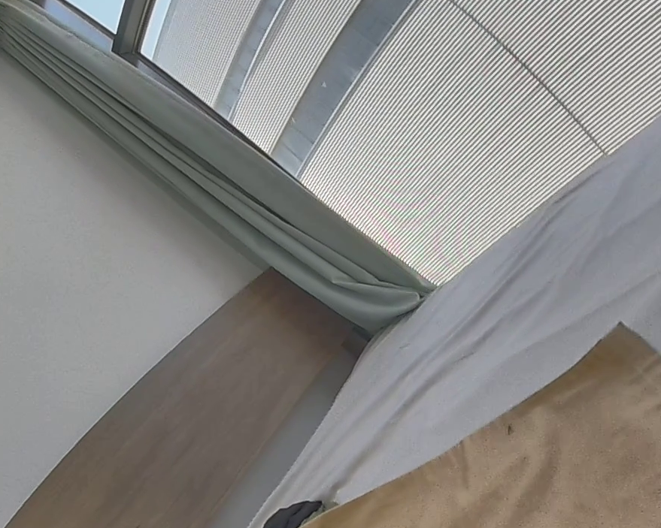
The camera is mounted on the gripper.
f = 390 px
how much farther is the spot at pixel (233,184) compared to the spot at pixel (538,400)
I need it in inches. Don't use digits. forty-three inches
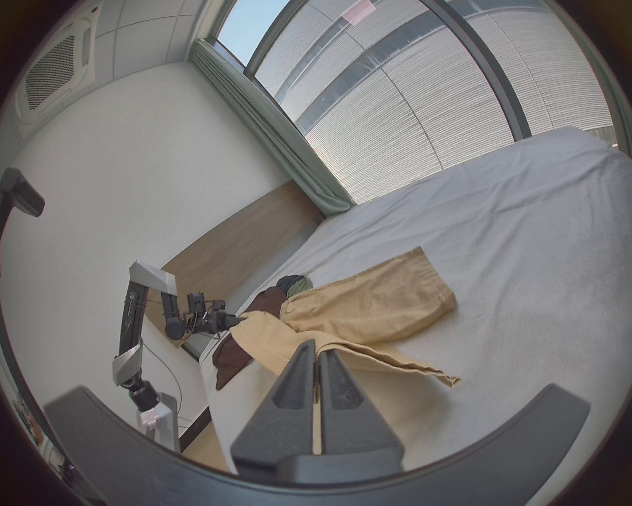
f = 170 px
how much farther is the spot at pixel (375,190) compared to the spot at pixel (457,224)
I need it in inches. Don't use digits. thirty-three inches
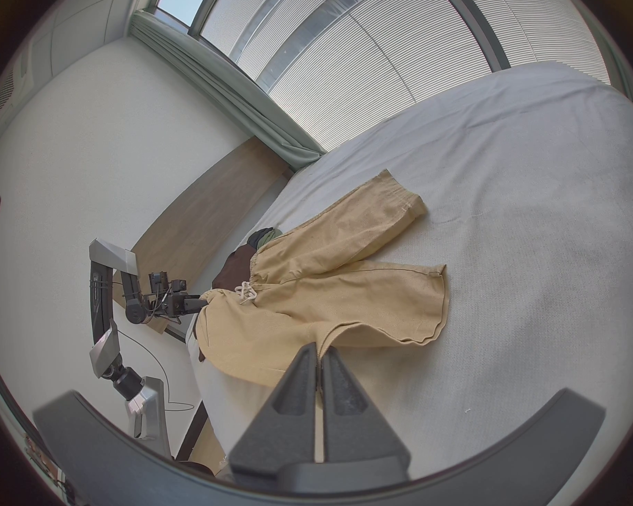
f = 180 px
how much farther is the spot at pixel (342,162) compared to the spot at pixel (447,144)
I need it in inches. Don't use digits. seventeen inches
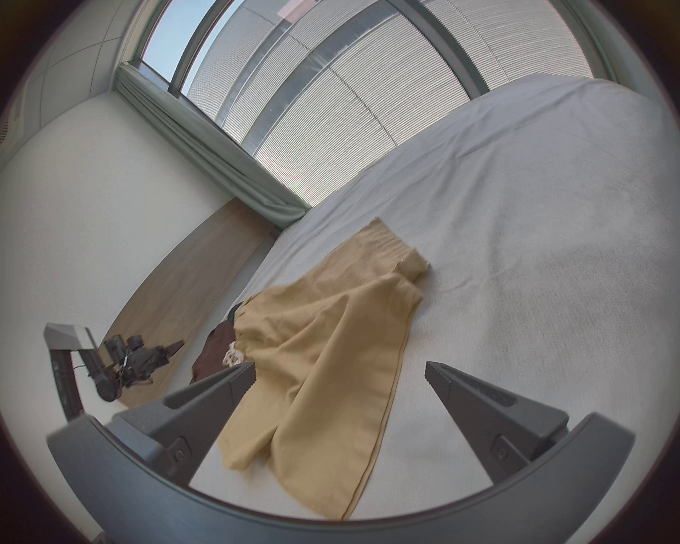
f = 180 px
how much farther is the spot at pixel (318,148) compared to the spot at pixel (315,393)
I need it in inches. Don't use digits. thirty-five inches
